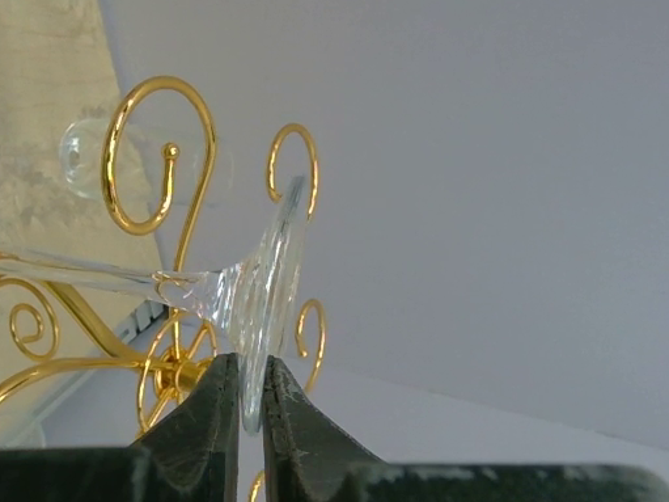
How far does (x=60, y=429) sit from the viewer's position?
0.597m

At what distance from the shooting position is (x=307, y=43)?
0.511m

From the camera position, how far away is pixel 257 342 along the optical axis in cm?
14.2

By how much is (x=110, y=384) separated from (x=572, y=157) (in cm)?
54.8

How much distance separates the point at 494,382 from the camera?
0.613m

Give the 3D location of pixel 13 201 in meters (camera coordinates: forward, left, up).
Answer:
(0.495, 0.298, 0.047)

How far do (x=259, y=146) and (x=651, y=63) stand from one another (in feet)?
1.097

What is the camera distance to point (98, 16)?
563 millimetres

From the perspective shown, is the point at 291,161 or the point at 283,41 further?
the point at 291,161

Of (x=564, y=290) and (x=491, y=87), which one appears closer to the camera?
(x=491, y=87)

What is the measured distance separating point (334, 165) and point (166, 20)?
22.0cm

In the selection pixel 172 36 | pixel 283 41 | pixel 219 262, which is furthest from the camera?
pixel 219 262

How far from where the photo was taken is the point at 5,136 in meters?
0.478

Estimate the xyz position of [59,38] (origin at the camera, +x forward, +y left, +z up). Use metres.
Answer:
(0.519, 0.263, 0.204)

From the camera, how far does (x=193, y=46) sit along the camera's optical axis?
1.819 feet

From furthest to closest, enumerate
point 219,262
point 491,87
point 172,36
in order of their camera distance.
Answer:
1. point 219,262
2. point 172,36
3. point 491,87

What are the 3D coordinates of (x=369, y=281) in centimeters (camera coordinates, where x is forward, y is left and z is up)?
(61.0, -3.5, -3.2)

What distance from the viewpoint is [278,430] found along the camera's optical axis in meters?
0.090

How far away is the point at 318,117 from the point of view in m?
0.540

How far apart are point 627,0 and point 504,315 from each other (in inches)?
11.03

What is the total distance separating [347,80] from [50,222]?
31.9cm

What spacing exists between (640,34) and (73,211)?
1.679 ft
